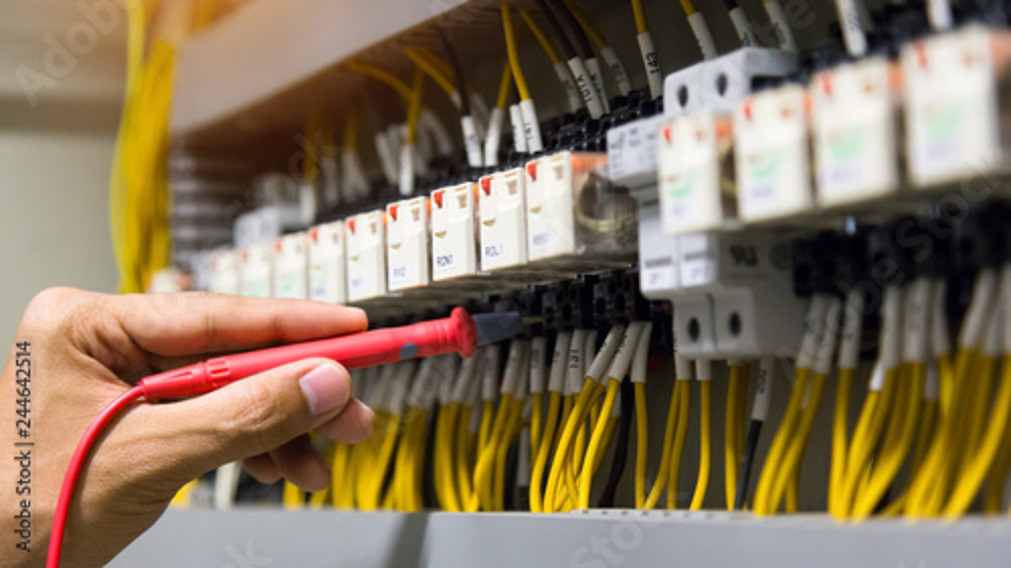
> Less than 300mm from the camera: is that where the white breaker housing at (722, 79) is? Write 1 for yes and 0 for no.
0
> Camera-wise, the yellow wire at (943, 447) or the red test probe at (261, 360), which is closer?
the yellow wire
> How far back from the lens is point (838, 314)?
roughly 419mm
> What depth would a depth sensor at the camera report for point (712, 180)?
roughly 399mm
